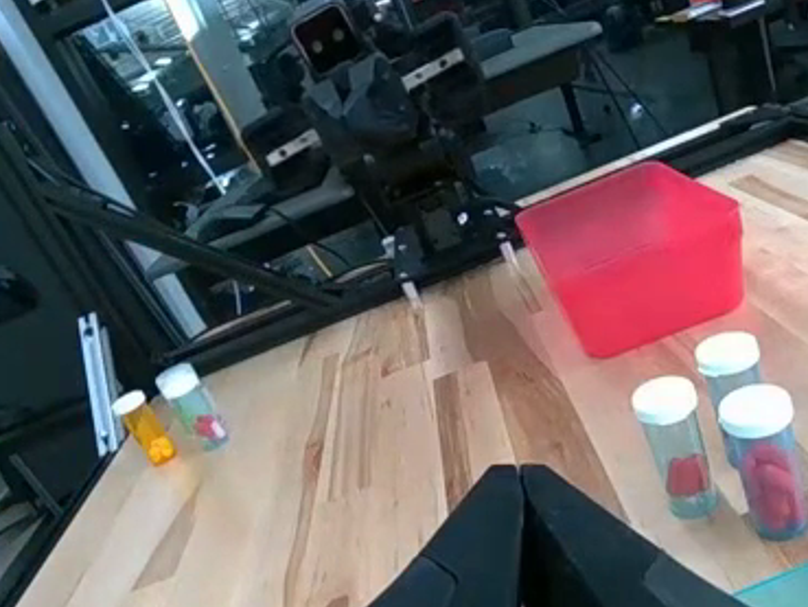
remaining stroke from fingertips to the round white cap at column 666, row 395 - 18.2 centimetres
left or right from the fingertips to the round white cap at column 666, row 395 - right
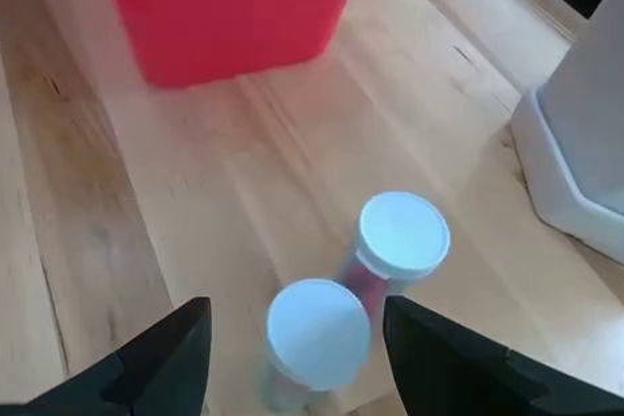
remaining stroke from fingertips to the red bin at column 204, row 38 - 13.1 centimetres
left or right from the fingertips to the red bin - left
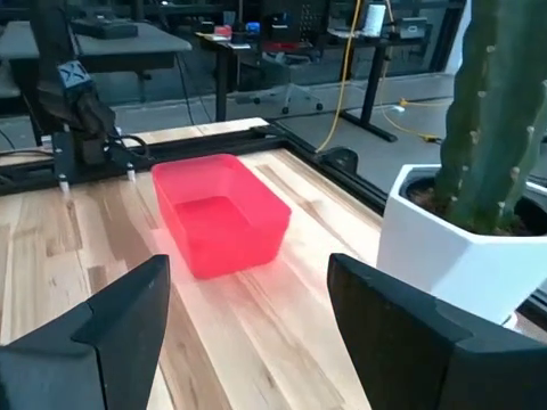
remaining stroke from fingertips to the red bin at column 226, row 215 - 39.4 centimetres
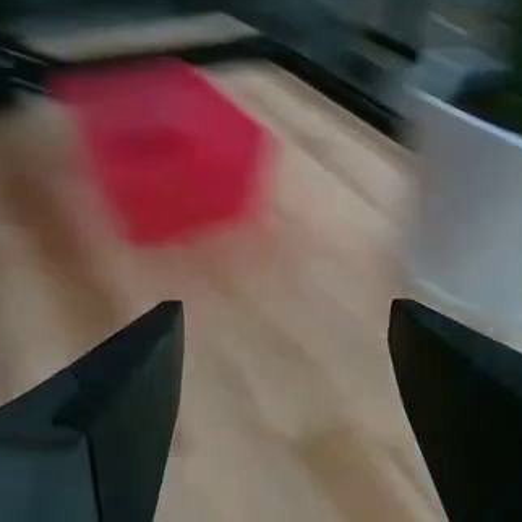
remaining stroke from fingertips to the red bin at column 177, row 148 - 40.6 centimetres
